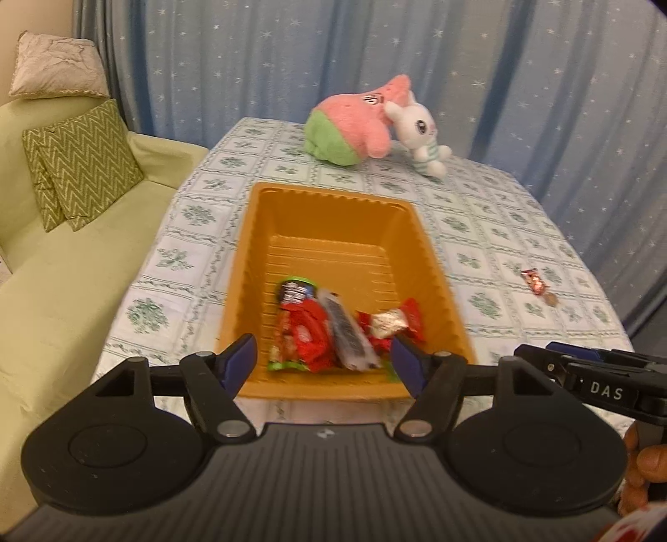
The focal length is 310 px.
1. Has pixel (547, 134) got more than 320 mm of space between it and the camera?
yes
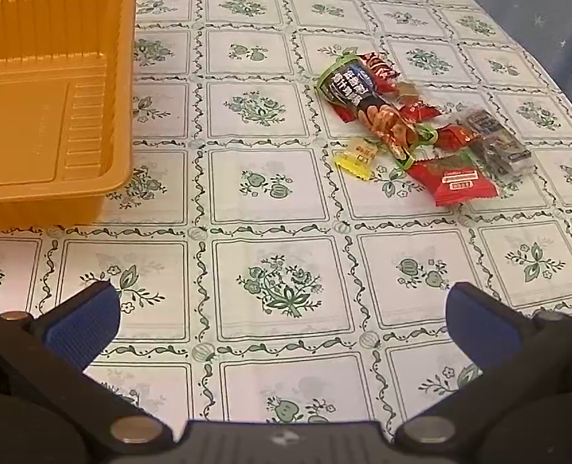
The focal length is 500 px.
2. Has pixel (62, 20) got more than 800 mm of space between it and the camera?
no
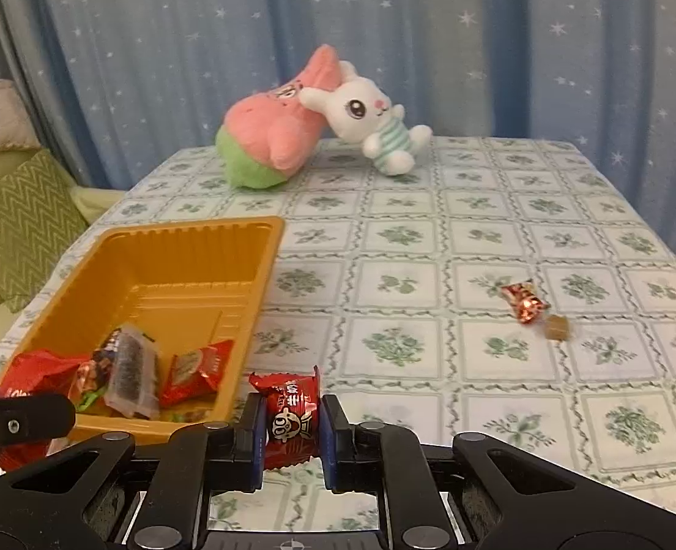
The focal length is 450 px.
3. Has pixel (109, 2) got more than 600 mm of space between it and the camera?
yes
